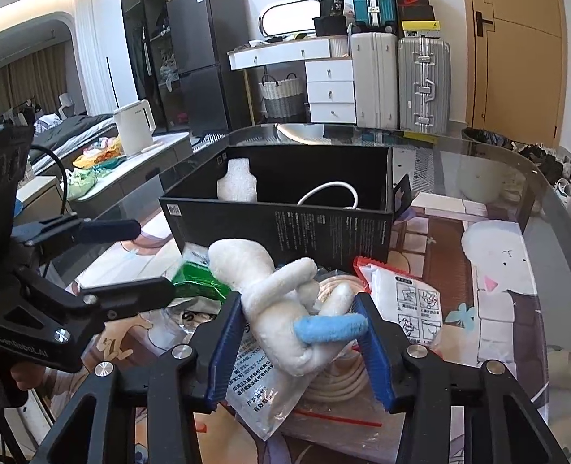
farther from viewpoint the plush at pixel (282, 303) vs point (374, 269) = point (374, 269)
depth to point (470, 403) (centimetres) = 6
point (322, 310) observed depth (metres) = 0.11
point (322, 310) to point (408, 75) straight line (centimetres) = 184
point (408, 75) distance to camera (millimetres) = 1424
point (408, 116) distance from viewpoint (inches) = 63
